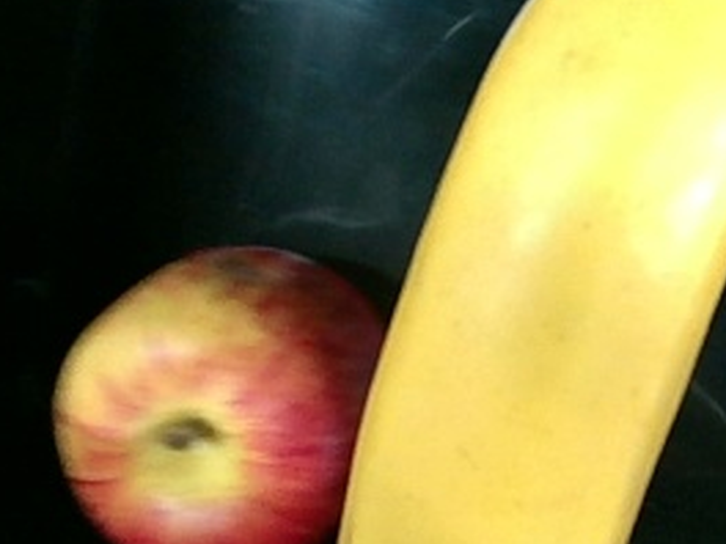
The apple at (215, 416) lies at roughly 22.6 cm from the camera.
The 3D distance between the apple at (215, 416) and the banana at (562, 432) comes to 12.4 cm.
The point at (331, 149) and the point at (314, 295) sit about 5.0 cm from each other.
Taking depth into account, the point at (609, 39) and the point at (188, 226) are 19.7 cm apart.
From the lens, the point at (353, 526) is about 13.2 cm away.
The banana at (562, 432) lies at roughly 11.4 cm from the camera.
